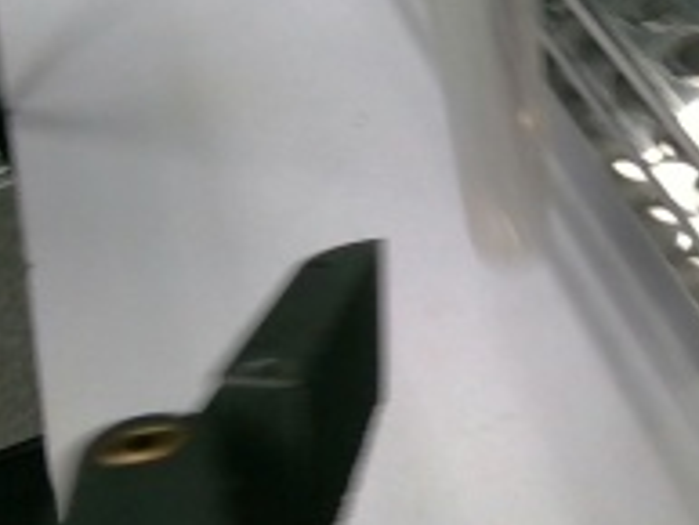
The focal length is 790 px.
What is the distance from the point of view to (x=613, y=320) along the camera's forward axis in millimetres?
239

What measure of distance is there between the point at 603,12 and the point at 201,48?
194 millimetres

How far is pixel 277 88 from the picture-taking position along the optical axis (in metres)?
0.33

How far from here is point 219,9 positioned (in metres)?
0.36

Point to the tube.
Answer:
(476, 38)

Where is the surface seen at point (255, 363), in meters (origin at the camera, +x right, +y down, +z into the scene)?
(-0.008, 0.009, 0.076)

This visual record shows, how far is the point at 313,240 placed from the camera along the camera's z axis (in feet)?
0.93

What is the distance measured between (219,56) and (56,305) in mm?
121

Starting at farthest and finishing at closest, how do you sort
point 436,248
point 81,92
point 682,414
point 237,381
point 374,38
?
point 81,92, point 374,38, point 436,248, point 682,414, point 237,381

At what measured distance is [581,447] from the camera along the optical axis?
222mm

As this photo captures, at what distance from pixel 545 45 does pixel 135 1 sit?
20.6 centimetres

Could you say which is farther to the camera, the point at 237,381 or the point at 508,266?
the point at 508,266

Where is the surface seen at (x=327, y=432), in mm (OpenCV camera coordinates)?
(-2, 17, 80)

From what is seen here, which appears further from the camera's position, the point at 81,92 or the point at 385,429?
the point at 81,92

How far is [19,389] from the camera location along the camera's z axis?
1101 mm

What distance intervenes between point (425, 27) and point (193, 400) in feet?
0.57

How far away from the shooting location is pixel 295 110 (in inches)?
12.50

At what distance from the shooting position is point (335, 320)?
0.08 m
